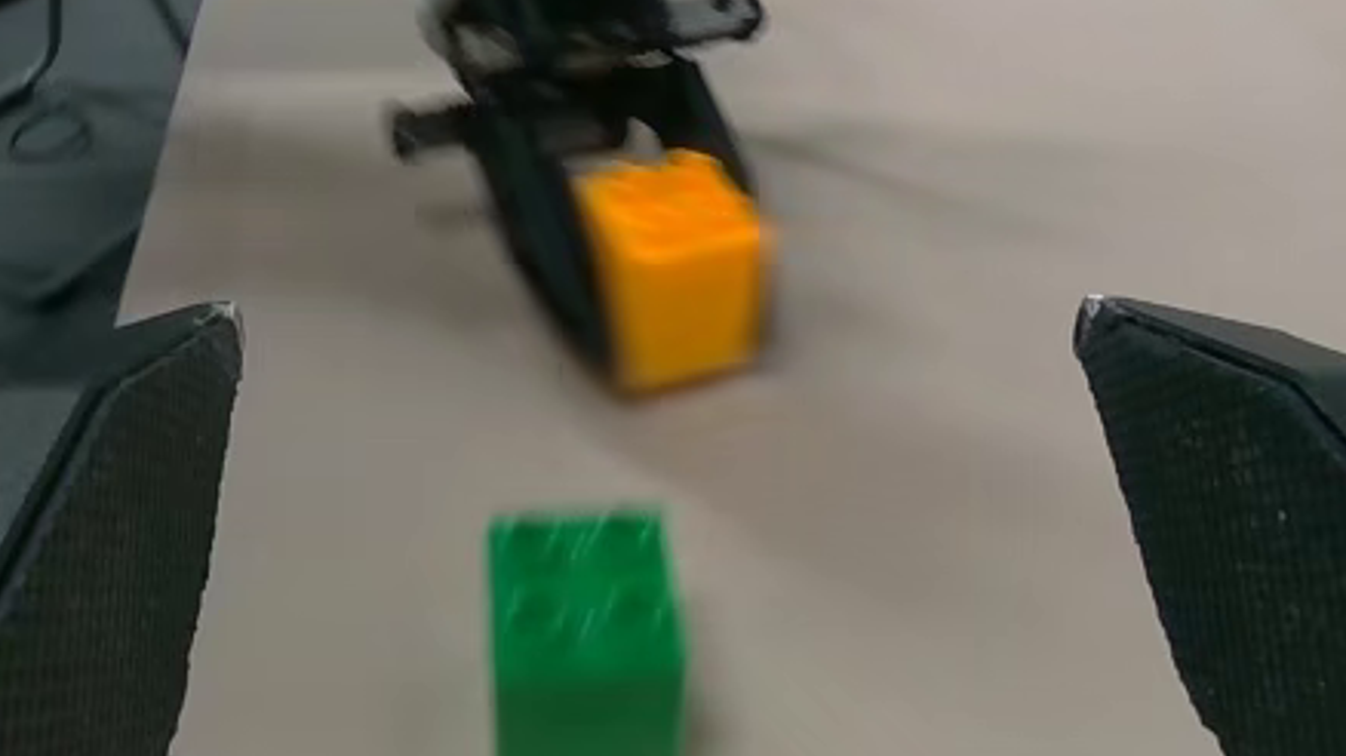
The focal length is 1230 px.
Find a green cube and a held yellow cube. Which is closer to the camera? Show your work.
Green cube: at (588, 640), depth ≈ 18.1 cm
Held yellow cube: at (668, 271), depth ≈ 25.0 cm
Depths: 18.1 < 25.0
Answer: green cube
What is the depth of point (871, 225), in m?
0.324
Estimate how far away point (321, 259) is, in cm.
31.5
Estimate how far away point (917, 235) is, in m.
0.321
